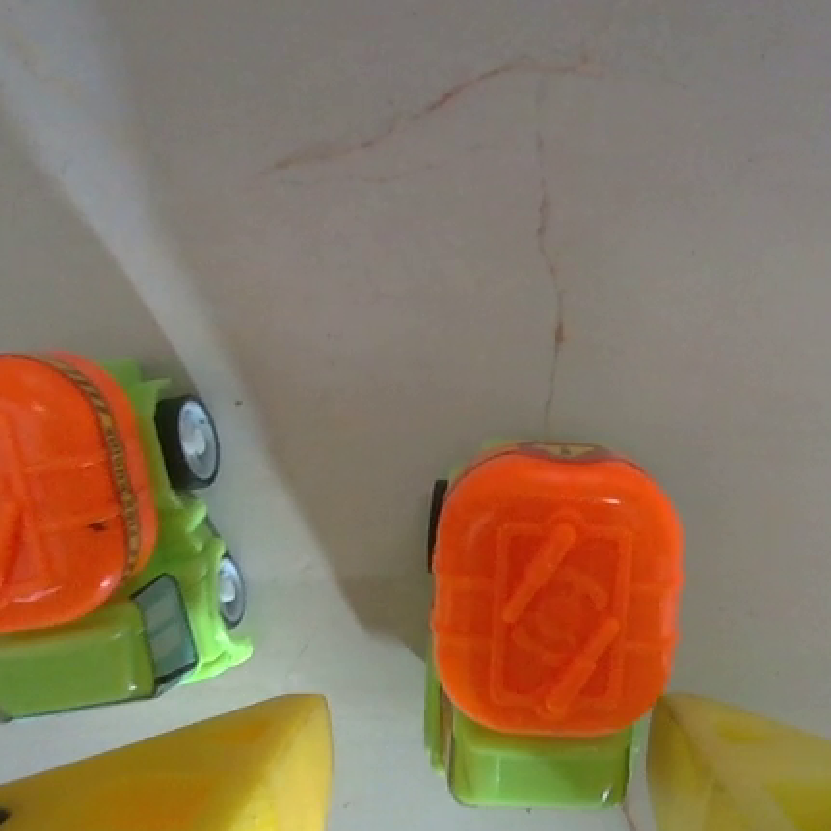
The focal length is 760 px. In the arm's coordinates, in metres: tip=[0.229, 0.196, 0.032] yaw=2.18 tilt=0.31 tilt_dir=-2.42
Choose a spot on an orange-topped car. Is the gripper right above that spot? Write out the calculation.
Orange-topped car: at (554, 617)
Where the gripper would land: (493, 733)
Offset right in the image ≈ 0.007 m
Offset up in the image ≈ 0.022 m
Image right, in the arm's axes = (cos(yaw), sin(yaw)) = (cos(2.18), sin(2.18)) = (-0.572, 0.820)
Image up, in the arm's axes = (-sin(yaw), cos(yaw)) = (-0.820, -0.572)
Move = offset right × image right + offset up × image up = 0.007 × (-0.572, 0.820) + 0.022 × (-0.820, -0.572) = (-0.022, -0.007) m
Goal = tip + move = (0.229, 0.196) + (-0.022, -0.007) = (0.207, 0.189) m
Length of the move = √((-0.022)² + (-0.007)²) = 0.023 m
Lined up (within 0.02 m)? 0.023 ≥ 0.02, so no
